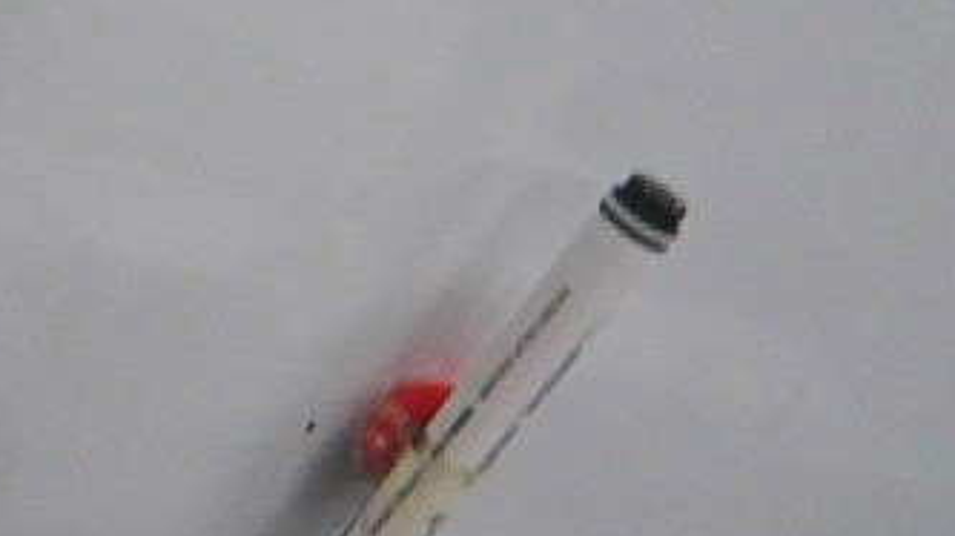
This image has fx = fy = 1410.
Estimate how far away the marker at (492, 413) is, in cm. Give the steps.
True size ~ 1.4 cm
Endpoints: (457, 384), (515, 431)
Size in pixels = sqrt((515 - 457)**2 + (431 - 384)**2) = 75 px
Depth = focal length * true size / size in pixels = 1410 * 1.4 / 75 = 26.3 cm
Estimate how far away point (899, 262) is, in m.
0.307
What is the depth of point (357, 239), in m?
0.278
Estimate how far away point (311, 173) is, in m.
0.267
